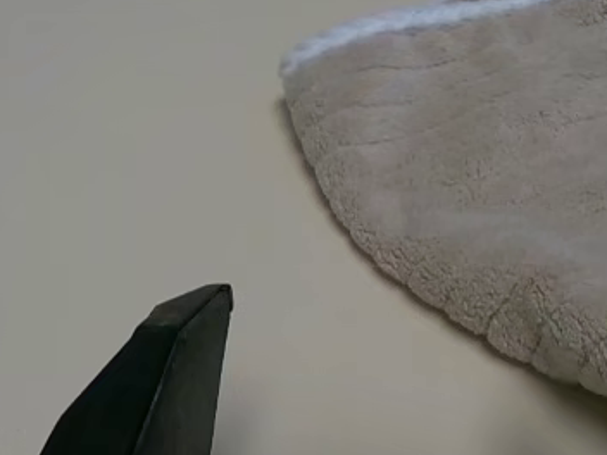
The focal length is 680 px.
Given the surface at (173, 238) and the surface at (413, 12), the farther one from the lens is the surface at (413, 12).
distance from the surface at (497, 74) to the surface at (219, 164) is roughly 10.7 cm
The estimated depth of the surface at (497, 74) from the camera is 24.6 cm.
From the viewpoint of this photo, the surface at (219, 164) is 25.2 cm away.
